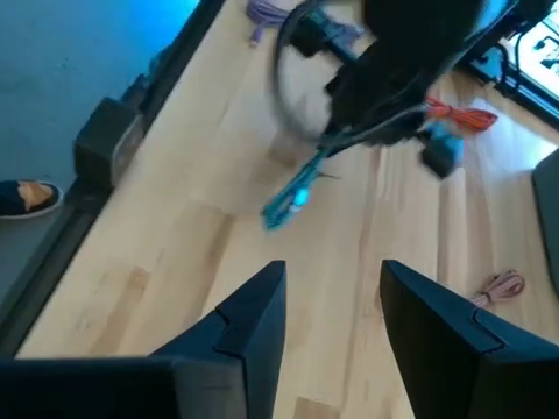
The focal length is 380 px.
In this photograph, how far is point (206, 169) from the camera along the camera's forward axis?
32.7 centimetres

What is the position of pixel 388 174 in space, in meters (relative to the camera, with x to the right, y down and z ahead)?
(0.123, -0.040, 0.418)

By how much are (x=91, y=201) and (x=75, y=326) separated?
86 mm

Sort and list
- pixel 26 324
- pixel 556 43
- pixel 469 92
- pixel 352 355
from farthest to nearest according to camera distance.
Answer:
pixel 556 43, pixel 469 92, pixel 352 355, pixel 26 324

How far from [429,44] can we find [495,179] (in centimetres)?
34.5

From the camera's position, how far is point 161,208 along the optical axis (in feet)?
0.974

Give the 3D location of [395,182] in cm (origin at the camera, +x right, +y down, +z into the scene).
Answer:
(13.1, -3.1, 41.7)

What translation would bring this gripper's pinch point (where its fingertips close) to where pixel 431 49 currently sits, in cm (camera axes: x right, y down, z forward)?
(7.8, -12.0, 12.3)

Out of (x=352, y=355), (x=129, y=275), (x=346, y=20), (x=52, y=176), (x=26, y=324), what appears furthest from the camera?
(x=52, y=176)

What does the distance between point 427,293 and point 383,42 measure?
209 millimetres

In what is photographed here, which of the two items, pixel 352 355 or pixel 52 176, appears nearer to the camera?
pixel 352 355

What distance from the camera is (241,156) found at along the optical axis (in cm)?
34.7

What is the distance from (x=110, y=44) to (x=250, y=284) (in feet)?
5.124

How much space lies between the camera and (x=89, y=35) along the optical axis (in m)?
1.375

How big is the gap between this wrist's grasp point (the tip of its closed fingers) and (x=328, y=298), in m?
0.224

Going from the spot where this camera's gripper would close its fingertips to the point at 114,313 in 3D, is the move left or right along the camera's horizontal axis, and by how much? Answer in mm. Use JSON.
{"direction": "left", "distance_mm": 126}

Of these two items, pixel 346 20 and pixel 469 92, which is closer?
pixel 346 20

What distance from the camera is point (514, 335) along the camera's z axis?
6.1cm

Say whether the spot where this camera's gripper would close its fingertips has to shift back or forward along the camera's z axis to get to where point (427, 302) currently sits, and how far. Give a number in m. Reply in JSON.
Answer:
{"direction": "back", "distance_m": 0.033}

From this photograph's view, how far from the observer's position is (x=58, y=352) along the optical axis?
0.235 meters

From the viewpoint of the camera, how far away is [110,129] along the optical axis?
0.248m

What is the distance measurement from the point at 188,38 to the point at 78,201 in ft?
0.666

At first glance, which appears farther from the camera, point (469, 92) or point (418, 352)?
point (469, 92)

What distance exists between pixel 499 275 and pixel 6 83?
1.415m

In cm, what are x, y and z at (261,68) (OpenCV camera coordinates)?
(-1.9, -15.2, 40.5)

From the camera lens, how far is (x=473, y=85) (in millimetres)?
581

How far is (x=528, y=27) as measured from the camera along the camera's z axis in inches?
20.49
